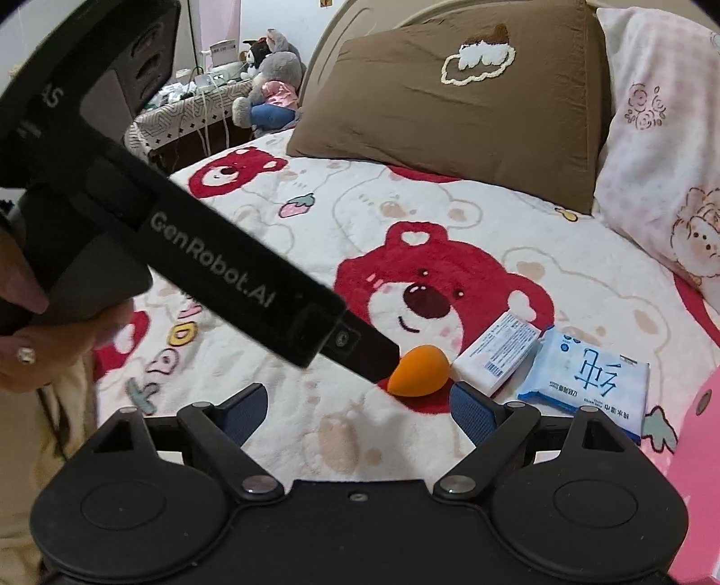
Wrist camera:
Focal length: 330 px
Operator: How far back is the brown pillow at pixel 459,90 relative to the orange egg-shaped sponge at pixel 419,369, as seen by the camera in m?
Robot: roughly 0.184 metres
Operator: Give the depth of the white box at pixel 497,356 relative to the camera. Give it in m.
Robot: roughly 0.262 metres
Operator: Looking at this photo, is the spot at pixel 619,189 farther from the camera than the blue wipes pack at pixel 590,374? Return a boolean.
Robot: true
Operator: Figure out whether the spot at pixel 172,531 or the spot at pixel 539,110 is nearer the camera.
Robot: the spot at pixel 172,531
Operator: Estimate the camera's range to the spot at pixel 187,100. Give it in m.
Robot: roughly 0.962 metres
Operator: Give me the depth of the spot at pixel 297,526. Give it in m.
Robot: roughly 0.047 metres
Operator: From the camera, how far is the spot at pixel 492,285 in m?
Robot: roughly 0.338 metres
